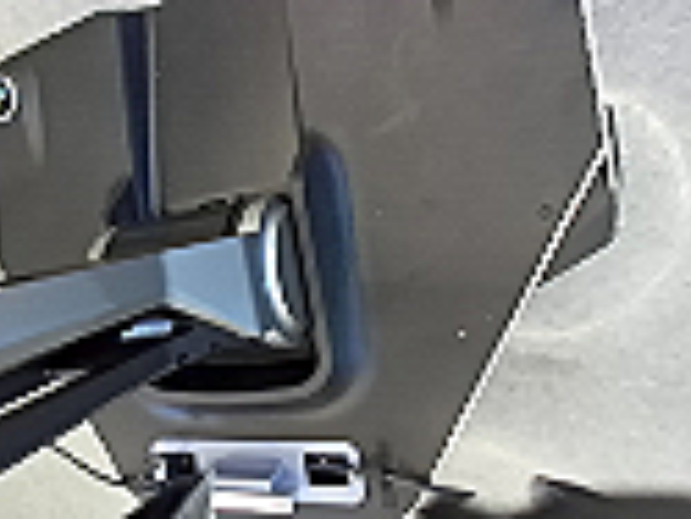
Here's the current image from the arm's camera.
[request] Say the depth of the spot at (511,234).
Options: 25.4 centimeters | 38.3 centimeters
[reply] 38.3 centimeters
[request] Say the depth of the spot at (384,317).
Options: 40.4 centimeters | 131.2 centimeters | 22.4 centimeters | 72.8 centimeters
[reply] 40.4 centimeters
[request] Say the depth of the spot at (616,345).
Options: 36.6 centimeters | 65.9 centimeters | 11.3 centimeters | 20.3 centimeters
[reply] 65.9 centimeters
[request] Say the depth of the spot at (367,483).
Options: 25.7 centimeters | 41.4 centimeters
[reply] 41.4 centimeters
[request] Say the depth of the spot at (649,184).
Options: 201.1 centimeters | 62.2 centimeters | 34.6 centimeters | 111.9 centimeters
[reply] 62.2 centimeters
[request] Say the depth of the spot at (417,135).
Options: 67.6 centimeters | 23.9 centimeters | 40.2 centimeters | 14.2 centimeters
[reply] 40.2 centimeters
